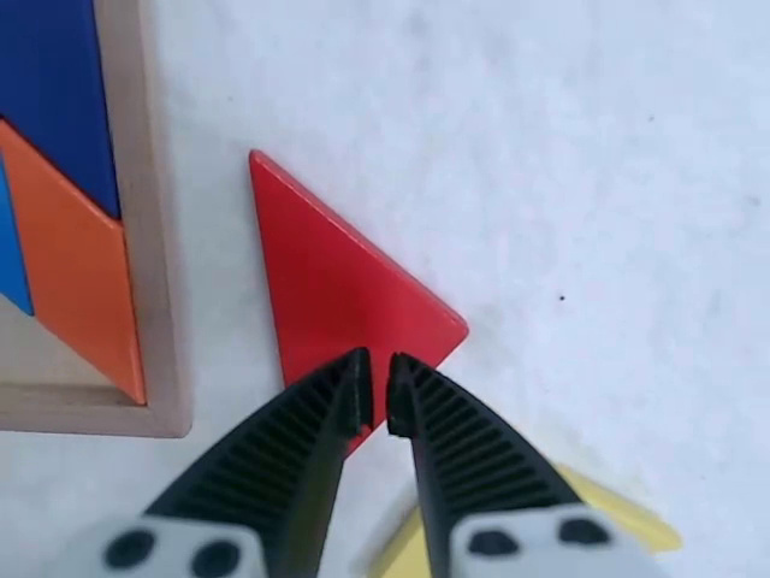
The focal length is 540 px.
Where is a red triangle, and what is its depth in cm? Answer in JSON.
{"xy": [326, 266], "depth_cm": 13.2}
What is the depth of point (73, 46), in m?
0.116
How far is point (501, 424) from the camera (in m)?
0.102
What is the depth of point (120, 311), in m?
0.135
